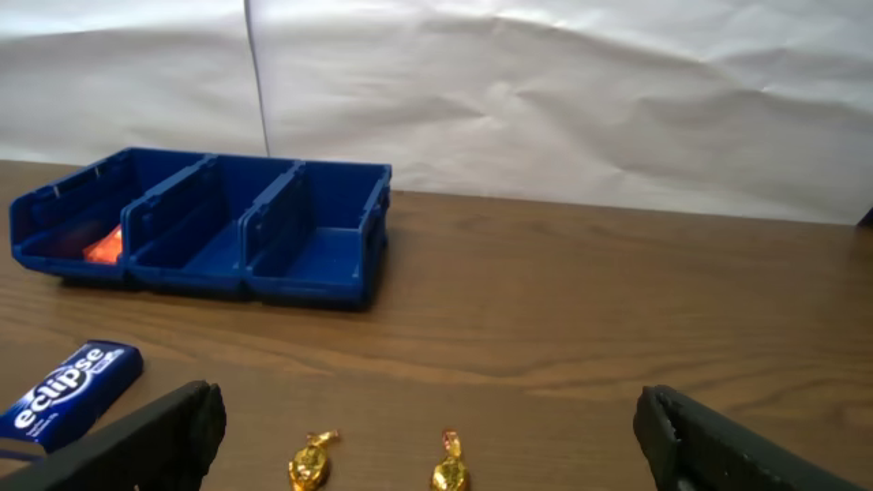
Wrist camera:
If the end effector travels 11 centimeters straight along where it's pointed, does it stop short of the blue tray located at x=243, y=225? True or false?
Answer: true
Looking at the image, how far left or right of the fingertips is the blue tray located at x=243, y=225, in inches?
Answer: 6.2 inches left
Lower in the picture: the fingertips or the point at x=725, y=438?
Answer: the point at x=725, y=438
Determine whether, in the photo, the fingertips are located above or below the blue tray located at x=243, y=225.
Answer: below
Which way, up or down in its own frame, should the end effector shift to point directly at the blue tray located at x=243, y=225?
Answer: down
